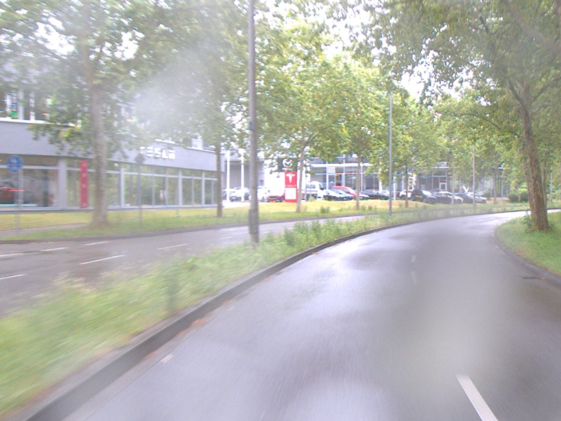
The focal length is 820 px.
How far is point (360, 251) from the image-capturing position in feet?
81.0

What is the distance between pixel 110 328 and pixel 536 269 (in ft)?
44.5

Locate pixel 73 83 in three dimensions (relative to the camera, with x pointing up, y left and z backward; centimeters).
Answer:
(561, 954, -3872)

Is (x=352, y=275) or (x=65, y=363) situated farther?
(x=352, y=275)

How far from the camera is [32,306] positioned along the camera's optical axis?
8.28m

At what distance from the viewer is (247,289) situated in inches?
541

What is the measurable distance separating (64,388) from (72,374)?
338mm

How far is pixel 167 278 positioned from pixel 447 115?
35.7m

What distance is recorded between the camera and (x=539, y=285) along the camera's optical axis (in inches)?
610

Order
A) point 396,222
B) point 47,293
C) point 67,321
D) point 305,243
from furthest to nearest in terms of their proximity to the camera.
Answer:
point 396,222 > point 305,243 > point 47,293 > point 67,321

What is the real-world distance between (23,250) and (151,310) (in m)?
14.5

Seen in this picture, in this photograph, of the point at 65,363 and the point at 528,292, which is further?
the point at 528,292

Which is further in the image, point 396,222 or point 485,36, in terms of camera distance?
point 396,222

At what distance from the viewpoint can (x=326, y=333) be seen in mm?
9280

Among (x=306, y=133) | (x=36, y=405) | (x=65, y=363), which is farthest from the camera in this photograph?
(x=306, y=133)

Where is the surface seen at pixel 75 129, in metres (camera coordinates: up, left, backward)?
(3.80, 10.09, -41.43)

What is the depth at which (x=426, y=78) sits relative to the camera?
38386 mm

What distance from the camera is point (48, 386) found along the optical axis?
19.0ft

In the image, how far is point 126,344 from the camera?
753cm

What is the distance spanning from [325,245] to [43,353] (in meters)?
20.5

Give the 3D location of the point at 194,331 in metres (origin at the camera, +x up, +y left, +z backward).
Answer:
(-1.28, 0.95, -9.29)

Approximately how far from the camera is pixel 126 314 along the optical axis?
8.84m

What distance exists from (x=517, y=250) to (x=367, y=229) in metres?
15.4
